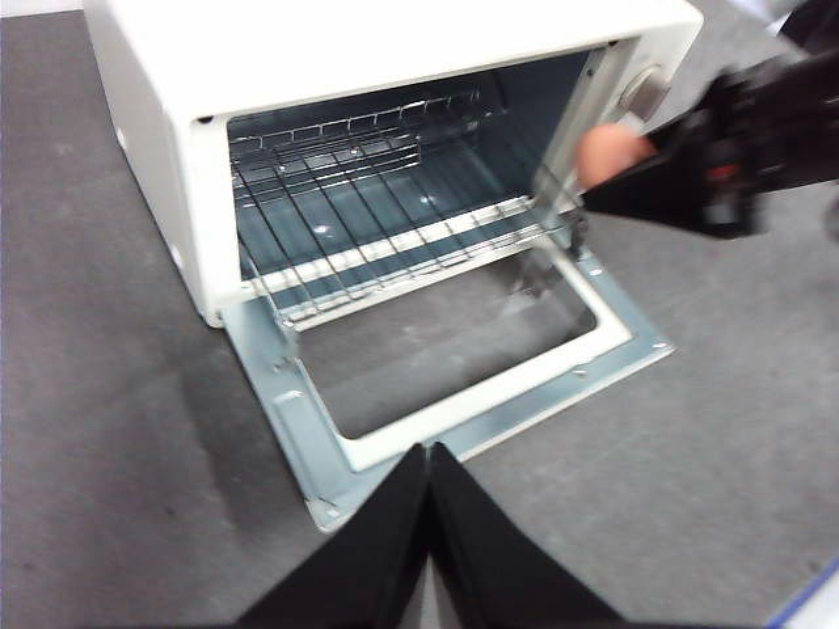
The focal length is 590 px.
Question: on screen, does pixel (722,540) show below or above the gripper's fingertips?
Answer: below

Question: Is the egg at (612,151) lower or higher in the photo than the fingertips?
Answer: higher

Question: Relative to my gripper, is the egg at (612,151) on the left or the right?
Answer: right

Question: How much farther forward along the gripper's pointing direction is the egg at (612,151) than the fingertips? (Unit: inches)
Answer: about 10.9 inches

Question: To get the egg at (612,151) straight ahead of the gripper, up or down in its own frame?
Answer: up

